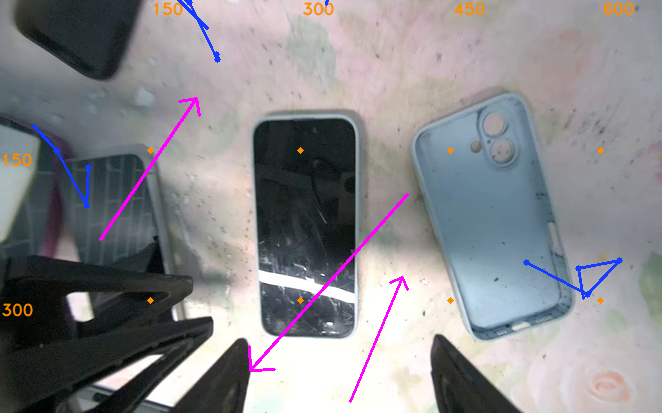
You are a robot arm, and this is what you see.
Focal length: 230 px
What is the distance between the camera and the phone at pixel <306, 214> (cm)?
16.7
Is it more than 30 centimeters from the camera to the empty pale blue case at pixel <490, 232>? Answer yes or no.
no
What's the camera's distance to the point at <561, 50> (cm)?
15.3
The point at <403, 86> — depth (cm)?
16.0
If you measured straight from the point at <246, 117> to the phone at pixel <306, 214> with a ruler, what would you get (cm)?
7.9
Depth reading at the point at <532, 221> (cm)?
16.5
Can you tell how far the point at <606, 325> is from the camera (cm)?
17.0
